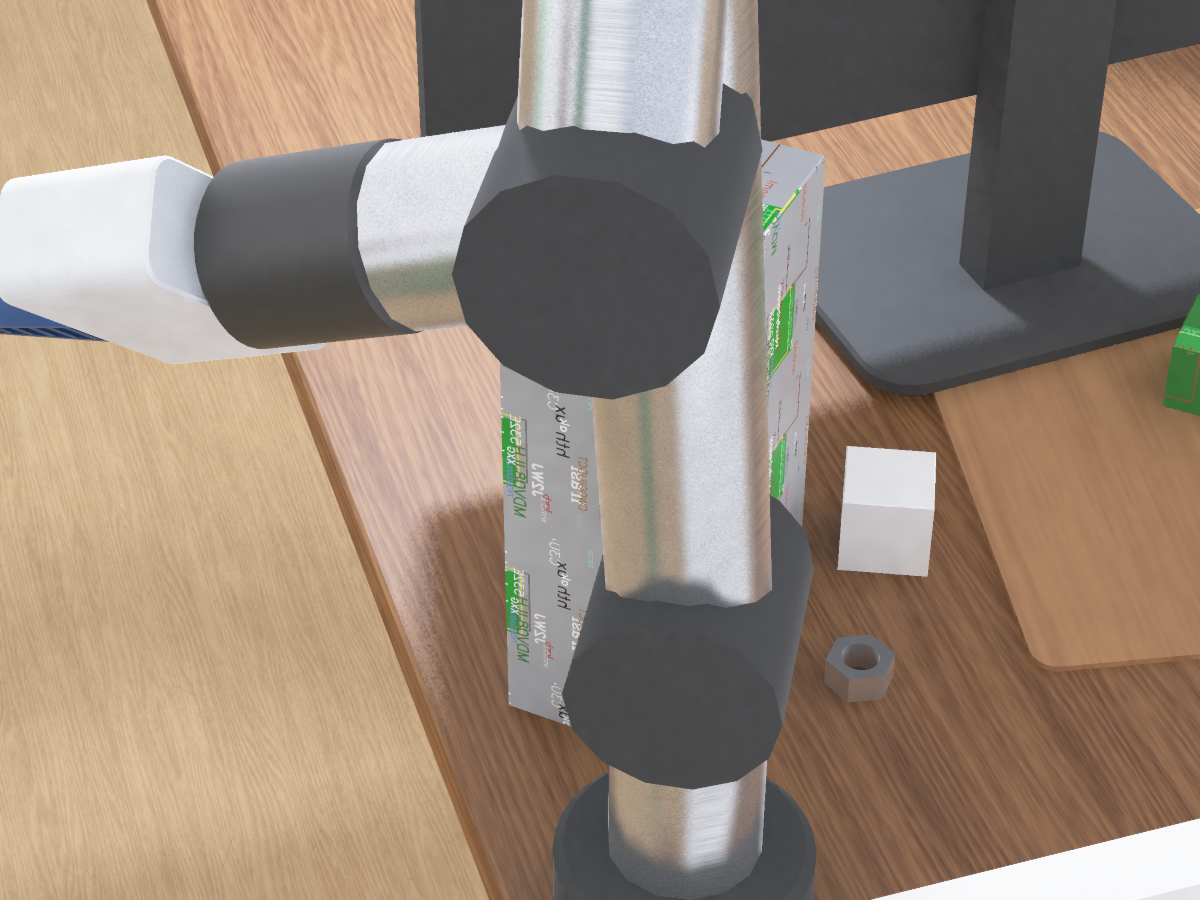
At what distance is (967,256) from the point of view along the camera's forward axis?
53.11 inches

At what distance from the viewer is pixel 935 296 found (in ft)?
4.390

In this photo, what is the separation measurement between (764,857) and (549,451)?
6.82 inches

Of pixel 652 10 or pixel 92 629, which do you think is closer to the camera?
pixel 652 10

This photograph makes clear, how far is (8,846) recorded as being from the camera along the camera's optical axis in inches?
87.57

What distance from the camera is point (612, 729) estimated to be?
937mm

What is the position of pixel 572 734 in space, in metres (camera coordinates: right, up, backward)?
(-0.011, -0.117, -1.118)

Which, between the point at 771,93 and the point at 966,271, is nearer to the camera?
the point at 771,93

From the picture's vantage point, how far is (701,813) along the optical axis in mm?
975

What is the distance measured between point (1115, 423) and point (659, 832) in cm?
39.7

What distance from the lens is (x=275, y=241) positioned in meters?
0.813

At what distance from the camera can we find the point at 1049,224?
4.372ft

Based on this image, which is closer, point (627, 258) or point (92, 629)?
point (627, 258)

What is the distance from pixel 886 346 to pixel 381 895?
1018mm

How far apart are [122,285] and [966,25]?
57.1 centimetres

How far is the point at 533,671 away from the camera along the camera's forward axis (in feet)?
3.647

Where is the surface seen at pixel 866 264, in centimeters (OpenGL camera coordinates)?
(13.3, 9.3, -135.9)

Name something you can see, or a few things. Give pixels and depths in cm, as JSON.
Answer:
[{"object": "nut", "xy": [862, 657], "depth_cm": 114.6}]
